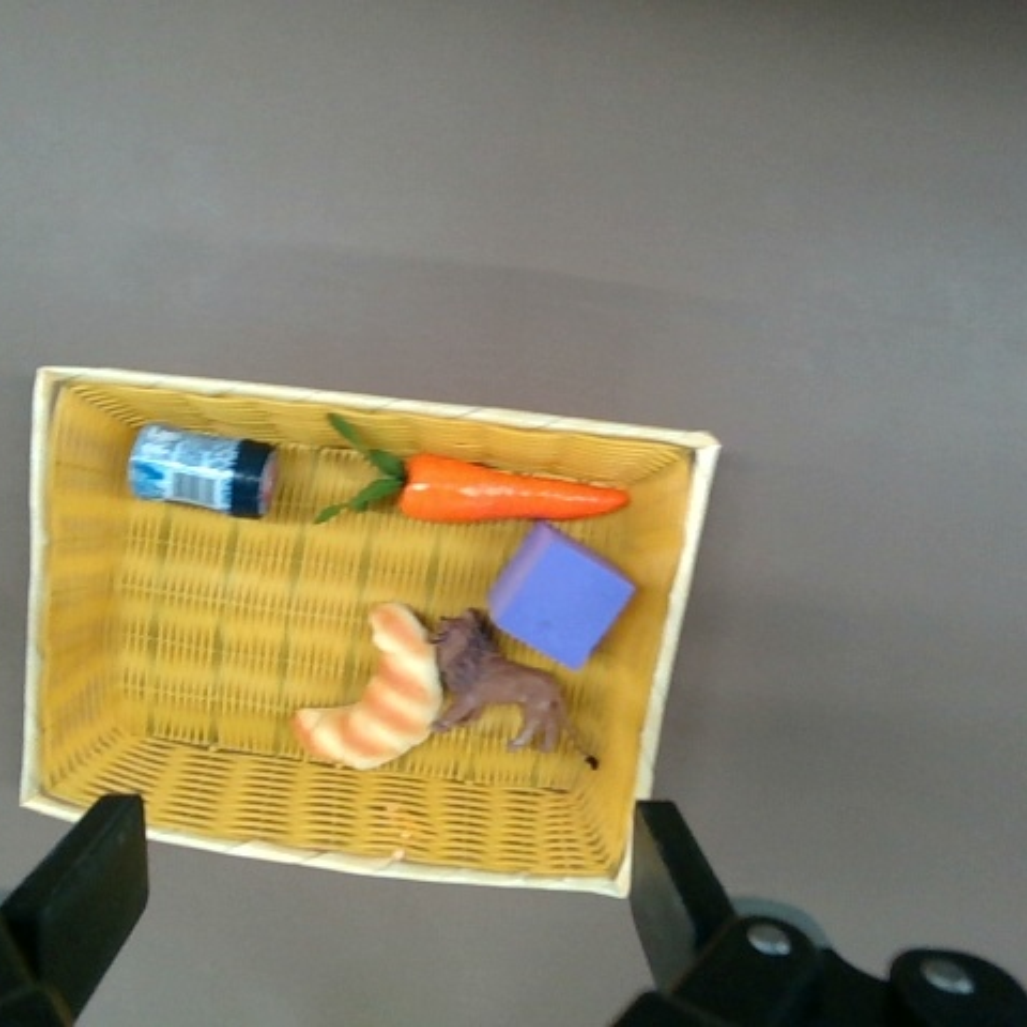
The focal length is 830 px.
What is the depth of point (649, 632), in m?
0.500
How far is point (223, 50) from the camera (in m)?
0.499
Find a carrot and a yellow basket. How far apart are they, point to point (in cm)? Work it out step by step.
Carrot: at (443, 491), depth ≈ 50.1 cm
Yellow basket: at (187, 625), depth ≈ 55.4 cm
Difference across the image ≈ 19.4 cm
Depth difference = 55.4 − 50.1 = 5.3 cm
Distance = √(difference across the image² + depth difference²) = √(19.4² + 5.3²) = 20.1 cm
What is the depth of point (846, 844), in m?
0.573
